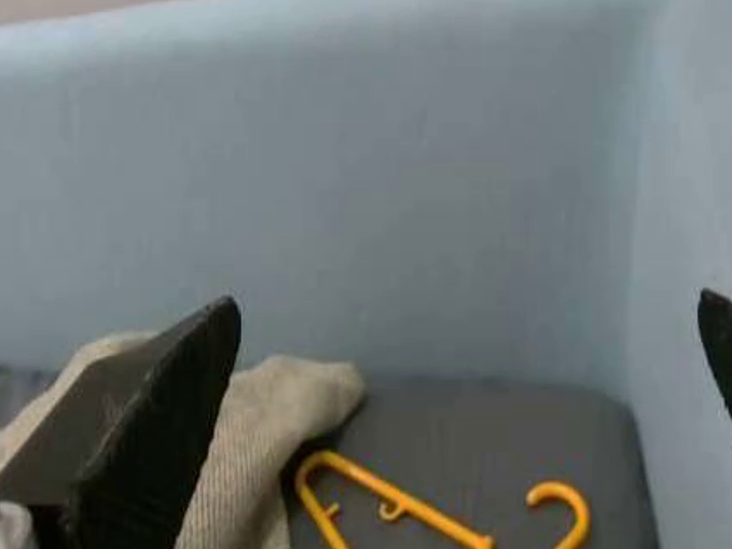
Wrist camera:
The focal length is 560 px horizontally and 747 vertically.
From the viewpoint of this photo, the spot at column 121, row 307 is 0.86 meters away.
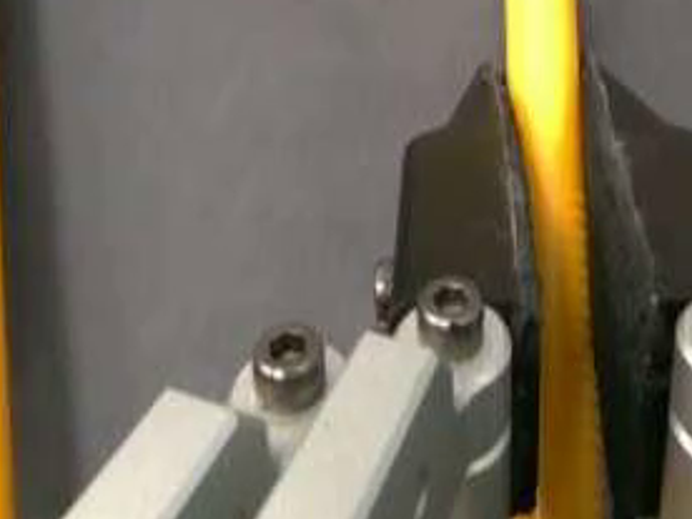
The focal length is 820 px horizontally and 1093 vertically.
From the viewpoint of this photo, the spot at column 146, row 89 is 0.15 meters away.
